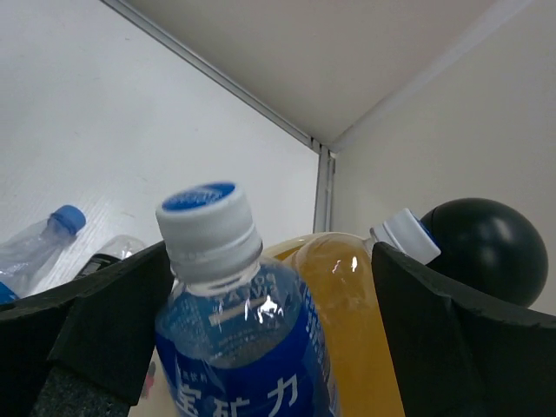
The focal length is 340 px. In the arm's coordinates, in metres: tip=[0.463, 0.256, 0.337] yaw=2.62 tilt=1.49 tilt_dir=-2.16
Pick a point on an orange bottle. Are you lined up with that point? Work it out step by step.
Orange bottle: at (333, 262)
Going straight down, the gripper lands at: (85, 355)
Gap right in the image ≈ 0.051 m
Gap up in the image ≈ 0.013 m
Image right, in the arm's axes = (cos(yaw), sin(yaw)) = (cos(2.62), sin(2.62)) = (-0.867, 0.498)
Image up, in the arm's axes = (-sin(yaw), cos(yaw)) = (-0.498, -0.867)
Move = gap right · image right + gap up · image up = 0.051 · (-0.867, 0.498) + 0.013 · (-0.498, -0.867) = (-0.051, 0.014) m
Goal = tip + move = (0.463, 0.256) + (-0.051, 0.014) = (0.412, 0.270) m
Length of the move = √((-0.051)² + 0.014²) = 0.053 m
Lined up (within 0.02 m)? 0.053 ≥ 0.02, so no
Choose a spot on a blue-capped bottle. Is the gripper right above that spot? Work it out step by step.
Blue-capped bottle: at (241, 347)
Going straight down, the gripper lands at: (85, 355)
Gap right in the image ≈ -0.023 m (measured in the arm's xy plane; from this camera angle, the point appears right of the landing spot)
Gap up in the image ≈ -0.046 m (measured in the arm's xy plane; from this camera angle, the point appears above the landing spot)
Image right, in the arm's axes = (cos(yaw), sin(yaw)) = (cos(2.62), sin(2.62)) = (-0.867, 0.498)
Image up, in the arm's axes = (-sin(yaw), cos(yaw)) = (-0.498, -0.867)
Move = gap right · image right + gap up · image up = -0.023 · (-0.867, 0.498) + (-0.046) · (-0.498, -0.867) = (0.043, 0.028) m
Goal = tip + move = (0.463, 0.256) + (0.043, 0.028) = (0.506, 0.284) m
Length of the move = √(0.043² + 0.028²) = 0.051 m
Lined up (within 0.02 m)? 0.051 ≥ 0.02, so no
